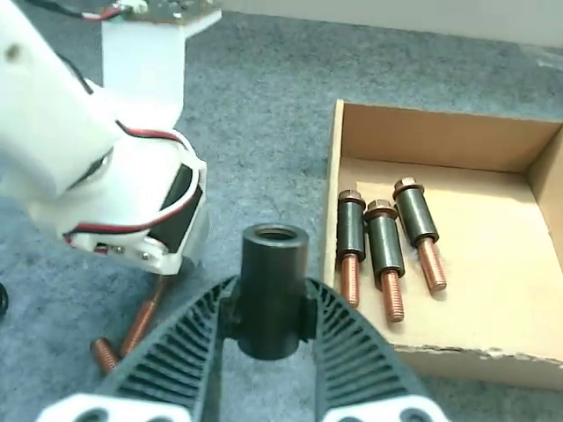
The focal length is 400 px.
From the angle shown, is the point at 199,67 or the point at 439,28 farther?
the point at 439,28

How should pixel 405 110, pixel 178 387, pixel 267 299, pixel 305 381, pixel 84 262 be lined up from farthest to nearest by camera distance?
pixel 405 110
pixel 84 262
pixel 305 381
pixel 267 299
pixel 178 387

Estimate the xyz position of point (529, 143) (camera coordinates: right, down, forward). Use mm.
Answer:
(160, -46, 268)

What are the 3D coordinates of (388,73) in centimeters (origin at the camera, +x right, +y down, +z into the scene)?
(8.9, -12.7, 36.5)

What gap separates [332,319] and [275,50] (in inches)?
13.14

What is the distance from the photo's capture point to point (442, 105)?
0.34 metres

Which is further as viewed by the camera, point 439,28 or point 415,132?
point 439,28

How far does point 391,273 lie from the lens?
22.3cm

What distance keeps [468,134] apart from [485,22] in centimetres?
20.5

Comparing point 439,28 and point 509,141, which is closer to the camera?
point 509,141

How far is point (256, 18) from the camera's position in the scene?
0.42 meters

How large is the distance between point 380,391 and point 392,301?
5.56 inches

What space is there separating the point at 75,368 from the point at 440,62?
1.242ft

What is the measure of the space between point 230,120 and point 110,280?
154 millimetres

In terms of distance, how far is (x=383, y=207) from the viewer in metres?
0.24

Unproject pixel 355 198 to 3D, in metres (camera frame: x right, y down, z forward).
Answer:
(0.040, -0.008, 0.246)

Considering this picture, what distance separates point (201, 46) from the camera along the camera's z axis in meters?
0.38

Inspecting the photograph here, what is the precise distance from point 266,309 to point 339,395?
0.03 m

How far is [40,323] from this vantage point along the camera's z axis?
0.21 meters

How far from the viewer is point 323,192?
276 millimetres

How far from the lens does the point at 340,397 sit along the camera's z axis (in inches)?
3.06

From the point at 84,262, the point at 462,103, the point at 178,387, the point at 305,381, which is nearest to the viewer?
the point at 178,387

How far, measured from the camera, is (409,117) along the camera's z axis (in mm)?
260
